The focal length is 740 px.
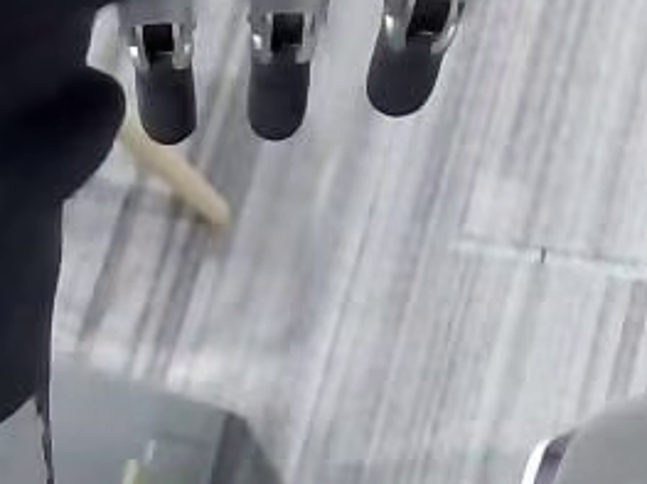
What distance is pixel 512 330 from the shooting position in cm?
58.9

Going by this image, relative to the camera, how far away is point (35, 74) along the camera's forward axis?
4.7cm

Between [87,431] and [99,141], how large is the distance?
1.334 ft

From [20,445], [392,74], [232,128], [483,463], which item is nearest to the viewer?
[20,445]

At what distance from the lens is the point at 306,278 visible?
0.65m

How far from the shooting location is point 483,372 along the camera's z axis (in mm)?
584

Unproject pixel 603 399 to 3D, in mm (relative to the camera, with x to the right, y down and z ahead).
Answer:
(191, 110, 555)

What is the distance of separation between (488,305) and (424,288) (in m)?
0.05

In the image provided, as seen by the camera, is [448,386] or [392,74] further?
[448,386]

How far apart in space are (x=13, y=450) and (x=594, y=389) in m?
0.55

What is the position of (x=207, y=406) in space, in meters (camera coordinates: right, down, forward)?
(-0.091, 0.130, 0.575)

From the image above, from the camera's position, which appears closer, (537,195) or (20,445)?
(20,445)

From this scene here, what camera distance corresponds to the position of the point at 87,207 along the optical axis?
75.5 cm

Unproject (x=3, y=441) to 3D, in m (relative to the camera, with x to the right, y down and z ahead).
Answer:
(-0.024, 0.015, 0.052)

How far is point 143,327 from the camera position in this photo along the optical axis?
27.11 inches

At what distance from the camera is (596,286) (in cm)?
58.2

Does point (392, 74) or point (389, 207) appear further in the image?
point (389, 207)

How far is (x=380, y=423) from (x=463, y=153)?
0.23 metres

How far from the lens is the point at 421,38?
154mm

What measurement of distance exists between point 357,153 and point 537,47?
16.2 cm

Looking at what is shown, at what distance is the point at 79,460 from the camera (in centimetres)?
41.9

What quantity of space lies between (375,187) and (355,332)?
12.8cm

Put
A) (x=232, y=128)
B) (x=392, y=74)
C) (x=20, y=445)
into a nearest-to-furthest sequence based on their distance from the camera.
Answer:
(x=20, y=445) < (x=392, y=74) < (x=232, y=128)
